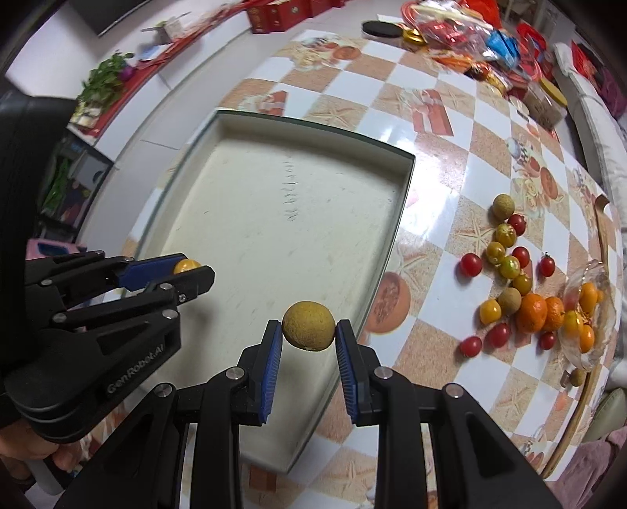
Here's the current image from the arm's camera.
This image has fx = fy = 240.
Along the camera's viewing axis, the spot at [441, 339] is 0.183 m out.
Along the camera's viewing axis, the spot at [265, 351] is 0.090 m out.
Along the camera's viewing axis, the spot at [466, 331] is 0.180 m out.
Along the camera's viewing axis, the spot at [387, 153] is 0.193 m out.
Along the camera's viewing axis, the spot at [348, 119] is 0.235 m out.
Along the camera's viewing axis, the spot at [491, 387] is 0.164 m out.
